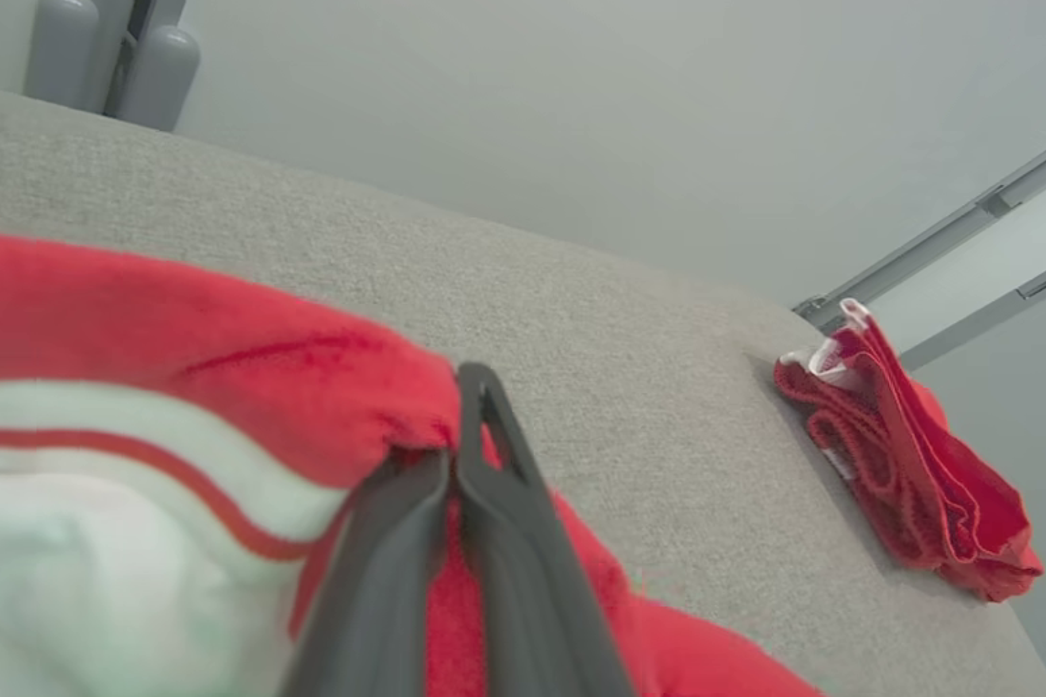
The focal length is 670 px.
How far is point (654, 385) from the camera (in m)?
0.333
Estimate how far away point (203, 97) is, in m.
0.562
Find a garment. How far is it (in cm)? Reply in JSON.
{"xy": [939, 504], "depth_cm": 33.1}
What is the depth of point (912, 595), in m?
0.355
